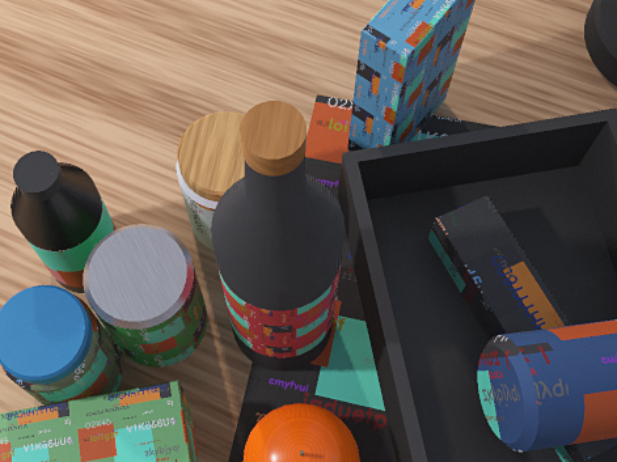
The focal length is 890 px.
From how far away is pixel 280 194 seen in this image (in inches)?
16.85

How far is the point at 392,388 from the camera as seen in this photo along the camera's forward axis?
600 millimetres

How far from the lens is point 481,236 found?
2.160 feet

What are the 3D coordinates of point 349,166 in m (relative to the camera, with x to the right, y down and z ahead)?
(0.029, -0.046, 0.644)

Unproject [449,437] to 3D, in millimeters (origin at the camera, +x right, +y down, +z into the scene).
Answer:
(99, 146, 644)

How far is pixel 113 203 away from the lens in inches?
28.13

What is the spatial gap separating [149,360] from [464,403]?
0.229 metres

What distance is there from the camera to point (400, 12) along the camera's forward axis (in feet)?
1.918

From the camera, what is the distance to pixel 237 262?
0.484 metres

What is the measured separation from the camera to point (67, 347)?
0.550 m

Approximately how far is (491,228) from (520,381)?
5.51 inches

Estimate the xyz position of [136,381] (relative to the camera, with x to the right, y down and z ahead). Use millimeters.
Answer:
(-129, 113, 659)

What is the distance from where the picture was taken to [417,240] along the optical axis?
0.701 meters

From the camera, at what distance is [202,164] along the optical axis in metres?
0.604
